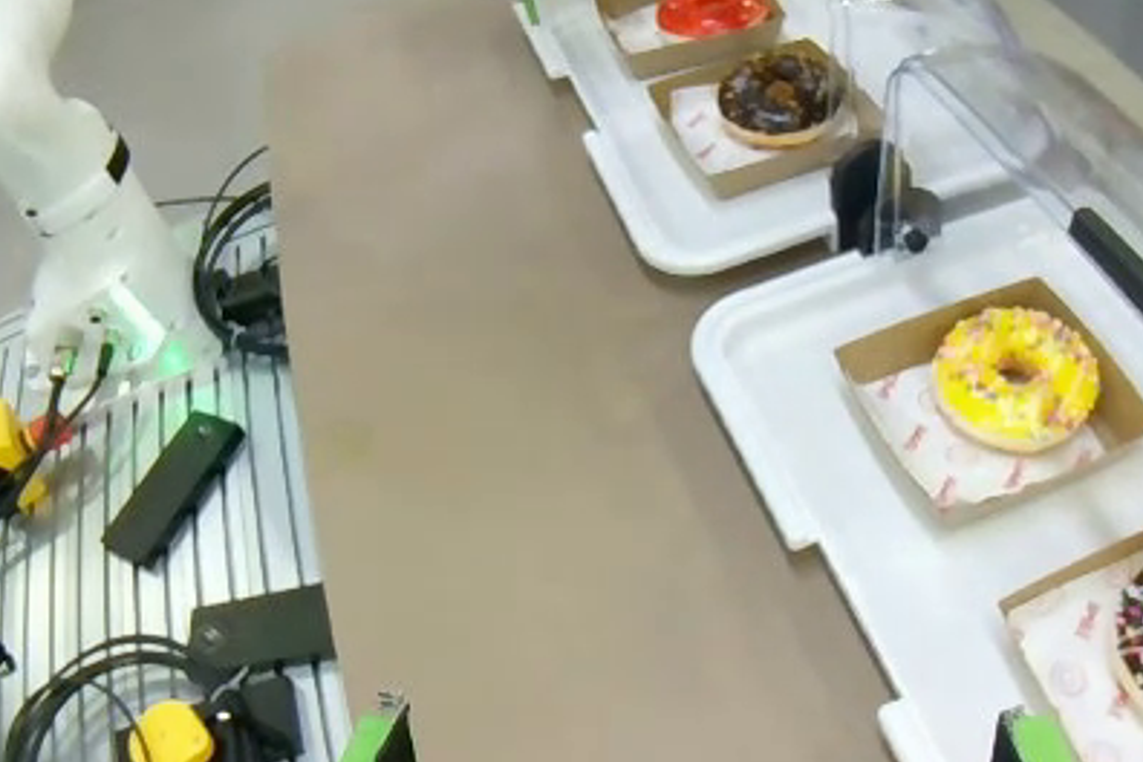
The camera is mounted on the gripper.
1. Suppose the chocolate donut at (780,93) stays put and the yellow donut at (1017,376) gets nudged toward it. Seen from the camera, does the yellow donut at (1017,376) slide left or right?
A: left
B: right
A
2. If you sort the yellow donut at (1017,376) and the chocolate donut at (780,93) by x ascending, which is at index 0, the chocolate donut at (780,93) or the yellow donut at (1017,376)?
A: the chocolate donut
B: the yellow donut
A
